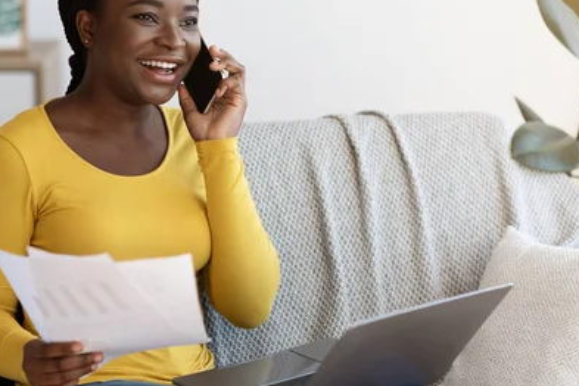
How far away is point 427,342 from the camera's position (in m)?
1.64

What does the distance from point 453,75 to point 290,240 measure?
1.91 m

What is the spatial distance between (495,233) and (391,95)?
1.76 m

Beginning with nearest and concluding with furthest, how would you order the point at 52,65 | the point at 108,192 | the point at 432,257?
1. the point at 108,192
2. the point at 432,257
3. the point at 52,65

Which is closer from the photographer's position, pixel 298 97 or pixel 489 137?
pixel 489 137

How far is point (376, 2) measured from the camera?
3824mm

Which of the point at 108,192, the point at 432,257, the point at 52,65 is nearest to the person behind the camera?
the point at 108,192

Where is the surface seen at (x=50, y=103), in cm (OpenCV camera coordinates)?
(-35, -13, 186)

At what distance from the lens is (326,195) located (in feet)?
6.90

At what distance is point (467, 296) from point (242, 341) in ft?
1.76

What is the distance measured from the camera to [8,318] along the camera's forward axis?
5.60 ft

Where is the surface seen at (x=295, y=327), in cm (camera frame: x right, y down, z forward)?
(1, 22, 204)

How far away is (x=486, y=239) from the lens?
2143 mm

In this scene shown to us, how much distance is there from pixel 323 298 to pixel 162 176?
0.37 metres

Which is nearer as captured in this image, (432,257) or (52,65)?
(432,257)

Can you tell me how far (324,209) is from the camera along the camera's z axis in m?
2.09

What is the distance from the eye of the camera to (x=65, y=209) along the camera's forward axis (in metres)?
1.76

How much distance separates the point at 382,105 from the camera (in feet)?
12.8

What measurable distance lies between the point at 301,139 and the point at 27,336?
68 centimetres

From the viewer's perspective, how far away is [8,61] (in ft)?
11.2

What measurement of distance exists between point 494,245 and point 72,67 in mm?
760

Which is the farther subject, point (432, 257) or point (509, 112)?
point (509, 112)

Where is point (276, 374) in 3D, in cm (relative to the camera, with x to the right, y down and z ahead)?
(-2, 25, 177)
